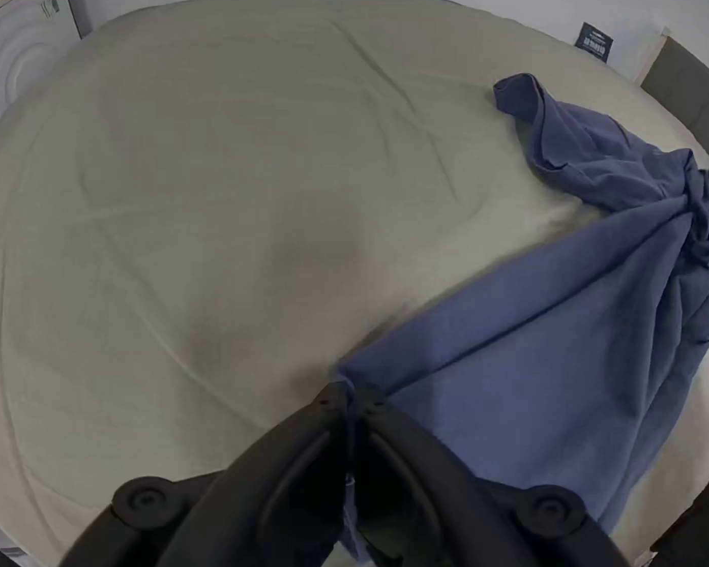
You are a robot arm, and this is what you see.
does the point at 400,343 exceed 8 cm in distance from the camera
yes
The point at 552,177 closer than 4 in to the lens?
no
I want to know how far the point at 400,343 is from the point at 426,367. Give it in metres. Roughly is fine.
0.02 m
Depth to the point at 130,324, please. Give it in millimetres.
119 mm
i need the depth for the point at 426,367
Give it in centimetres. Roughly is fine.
13 cm
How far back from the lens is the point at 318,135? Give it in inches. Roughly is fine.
7 in
